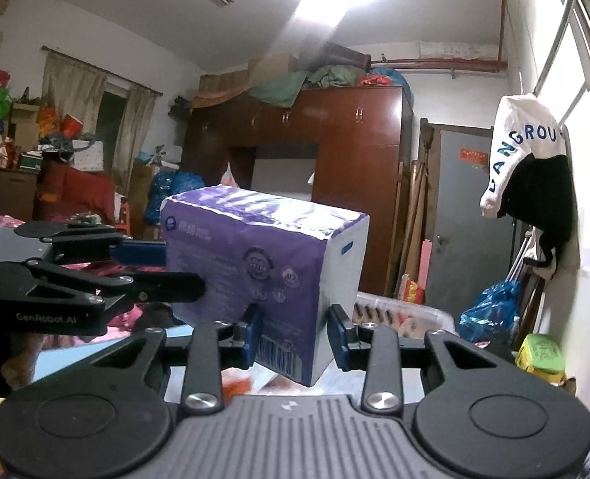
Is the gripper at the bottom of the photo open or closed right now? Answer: The gripper is open, with a gap between its two fingers.
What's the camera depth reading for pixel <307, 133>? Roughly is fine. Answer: Estimated at 9 ft.
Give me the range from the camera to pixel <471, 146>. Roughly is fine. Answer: It's about 8 ft away.
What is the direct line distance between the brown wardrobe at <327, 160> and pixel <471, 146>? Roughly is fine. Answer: Around 4 ft.
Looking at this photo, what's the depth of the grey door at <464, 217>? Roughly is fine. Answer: Close to 8 ft.
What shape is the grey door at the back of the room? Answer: A tall rectangle
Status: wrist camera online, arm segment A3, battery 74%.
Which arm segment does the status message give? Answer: A3
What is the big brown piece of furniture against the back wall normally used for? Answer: Storing clothes and belongings
